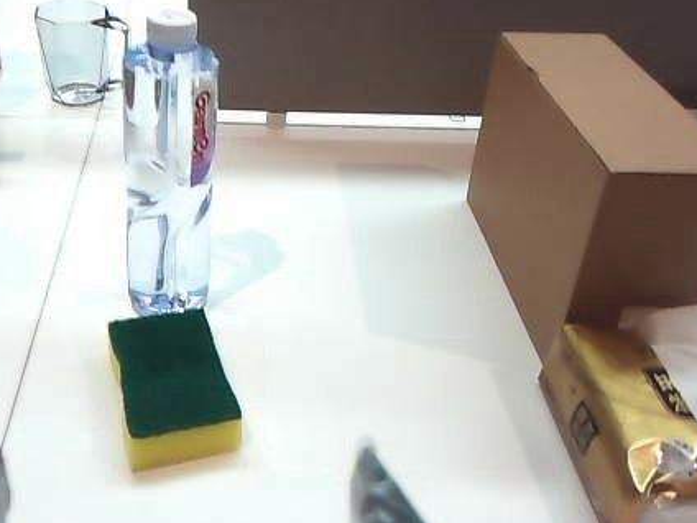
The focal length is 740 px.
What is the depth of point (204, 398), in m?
0.47
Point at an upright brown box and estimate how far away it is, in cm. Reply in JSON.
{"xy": [599, 185], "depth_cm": 46.0}
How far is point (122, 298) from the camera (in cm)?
58.7
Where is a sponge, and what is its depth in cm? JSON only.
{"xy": [175, 388], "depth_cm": 47.3}
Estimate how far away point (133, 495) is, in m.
0.44
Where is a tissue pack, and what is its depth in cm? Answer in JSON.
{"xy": [655, 454], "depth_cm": 41.0}
